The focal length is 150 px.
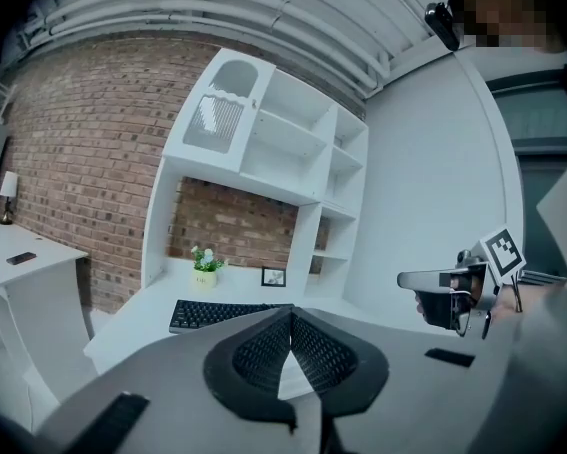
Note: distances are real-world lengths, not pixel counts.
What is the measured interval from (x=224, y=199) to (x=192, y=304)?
0.594 meters

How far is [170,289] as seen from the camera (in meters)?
0.514

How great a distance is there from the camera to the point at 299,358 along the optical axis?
88 mm

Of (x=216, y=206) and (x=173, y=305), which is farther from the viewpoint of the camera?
(x=216, y=206)

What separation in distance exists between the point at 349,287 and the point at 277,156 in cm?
110.8

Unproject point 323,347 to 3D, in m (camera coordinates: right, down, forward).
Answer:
(0.022, 0.068, 0.070)

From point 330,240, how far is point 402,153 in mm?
864

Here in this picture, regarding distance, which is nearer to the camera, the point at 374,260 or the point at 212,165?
the point at 212,165

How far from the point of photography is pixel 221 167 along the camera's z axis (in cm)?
52.7

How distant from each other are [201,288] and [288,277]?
0.485 metres

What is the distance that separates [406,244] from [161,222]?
1.336 m

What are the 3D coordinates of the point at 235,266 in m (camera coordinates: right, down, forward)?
(-0.292, 0.239, 0.878)

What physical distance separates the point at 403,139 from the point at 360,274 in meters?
1.107

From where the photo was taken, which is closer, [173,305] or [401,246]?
[173,305]

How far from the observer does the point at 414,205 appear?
77.8 centimetres

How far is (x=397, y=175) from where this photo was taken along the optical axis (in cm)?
91.4

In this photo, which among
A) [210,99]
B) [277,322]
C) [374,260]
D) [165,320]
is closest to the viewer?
[277,322]

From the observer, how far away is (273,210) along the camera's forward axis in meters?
0.959

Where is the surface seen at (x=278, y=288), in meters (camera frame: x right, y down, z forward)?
(-0.030, 0.355, 0.831)

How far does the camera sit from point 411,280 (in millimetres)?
161

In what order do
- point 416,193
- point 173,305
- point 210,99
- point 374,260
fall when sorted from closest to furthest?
point 173,305 → point 210,99 → point 416,193 → point 374,260

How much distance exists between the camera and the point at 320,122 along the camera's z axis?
85.4 cm

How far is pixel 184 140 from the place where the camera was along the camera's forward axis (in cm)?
47.1
